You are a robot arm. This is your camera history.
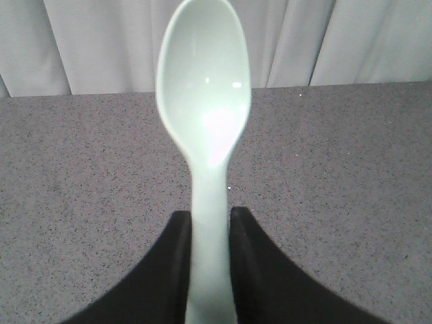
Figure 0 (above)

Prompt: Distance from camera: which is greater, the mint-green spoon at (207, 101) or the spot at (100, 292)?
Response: the spot at (100, 292)

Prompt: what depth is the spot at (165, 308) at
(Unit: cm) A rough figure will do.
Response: approx. 6 centimeters

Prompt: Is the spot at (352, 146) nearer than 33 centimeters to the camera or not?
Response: no

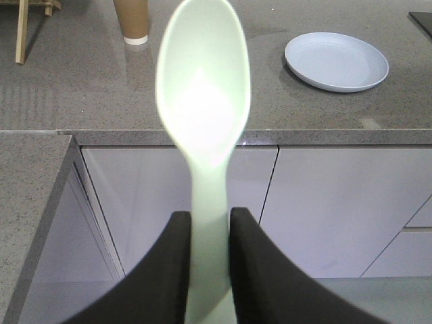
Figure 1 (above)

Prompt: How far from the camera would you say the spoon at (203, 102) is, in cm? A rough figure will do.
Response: approx. 15 centimeters

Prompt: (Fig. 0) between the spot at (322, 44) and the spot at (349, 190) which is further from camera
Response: the spot at (322, 44)

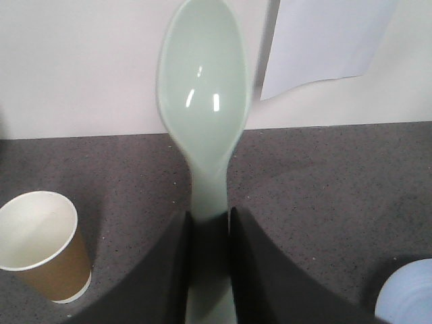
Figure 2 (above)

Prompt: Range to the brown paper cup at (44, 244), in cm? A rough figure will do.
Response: approx. 39 centimeters

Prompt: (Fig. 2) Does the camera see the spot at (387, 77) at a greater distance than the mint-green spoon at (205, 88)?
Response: yes

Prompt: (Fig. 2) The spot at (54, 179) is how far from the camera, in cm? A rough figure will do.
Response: approx. 54 centimeters

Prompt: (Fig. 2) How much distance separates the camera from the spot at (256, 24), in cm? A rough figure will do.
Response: approx. 48 centimeters

